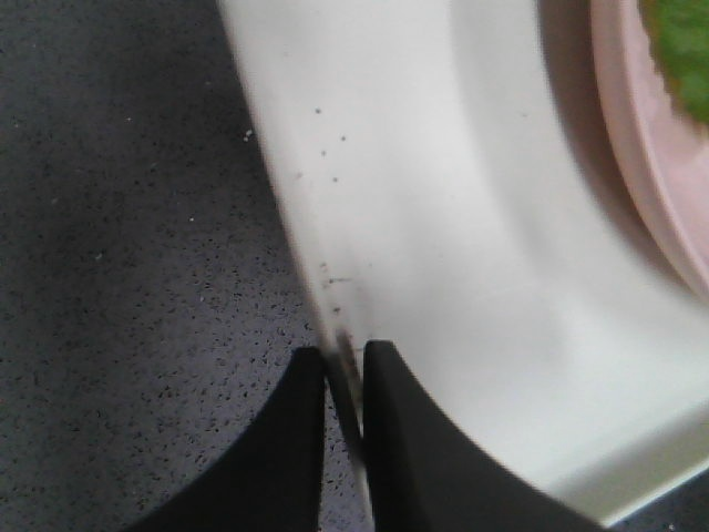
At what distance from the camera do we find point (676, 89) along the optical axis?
0.151 metres

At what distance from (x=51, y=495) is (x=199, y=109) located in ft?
0.695

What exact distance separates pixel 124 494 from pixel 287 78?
23.8cm

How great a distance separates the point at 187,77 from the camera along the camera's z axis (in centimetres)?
30.6

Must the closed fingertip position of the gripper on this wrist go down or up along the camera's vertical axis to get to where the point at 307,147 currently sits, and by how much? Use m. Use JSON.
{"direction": "up", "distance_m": 0.053}

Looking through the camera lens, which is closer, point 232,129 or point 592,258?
point 592,258

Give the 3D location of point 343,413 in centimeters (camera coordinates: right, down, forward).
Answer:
(0.0, 3.7, 11.5)

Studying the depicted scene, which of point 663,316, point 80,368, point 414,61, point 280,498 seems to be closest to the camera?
point 280,498

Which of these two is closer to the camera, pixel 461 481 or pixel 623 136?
pixel 461 481

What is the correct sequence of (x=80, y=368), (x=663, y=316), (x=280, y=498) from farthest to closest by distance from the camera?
(x=80, y=368) → (x=663, y=316) → (x=280, y=498)

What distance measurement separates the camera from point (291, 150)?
5.47 inches

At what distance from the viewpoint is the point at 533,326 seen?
0.149 metres

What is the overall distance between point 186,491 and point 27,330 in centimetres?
26.2

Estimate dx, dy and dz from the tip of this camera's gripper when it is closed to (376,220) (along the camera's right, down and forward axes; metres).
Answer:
(0.008, -0.035, 0.018)

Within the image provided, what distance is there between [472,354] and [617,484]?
59 mm

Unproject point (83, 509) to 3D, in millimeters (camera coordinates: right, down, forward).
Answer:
(-128, 133, 270)

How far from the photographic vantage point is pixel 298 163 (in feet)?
0.453

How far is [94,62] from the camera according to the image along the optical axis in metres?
0.281

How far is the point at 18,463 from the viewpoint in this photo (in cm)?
27.0

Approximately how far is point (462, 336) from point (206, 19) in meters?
0.256

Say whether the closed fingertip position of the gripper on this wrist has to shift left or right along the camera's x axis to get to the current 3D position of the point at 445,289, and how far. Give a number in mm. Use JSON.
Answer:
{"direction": "right", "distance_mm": 26}

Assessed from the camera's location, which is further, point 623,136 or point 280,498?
point 623,136

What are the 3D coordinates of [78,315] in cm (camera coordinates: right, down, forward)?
(-13.9, 4.0, 28.8)

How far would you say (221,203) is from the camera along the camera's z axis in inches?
12.08

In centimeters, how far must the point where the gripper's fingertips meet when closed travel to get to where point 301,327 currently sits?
18.4

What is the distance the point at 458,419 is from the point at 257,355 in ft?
0.565

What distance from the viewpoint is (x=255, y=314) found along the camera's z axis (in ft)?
0.986
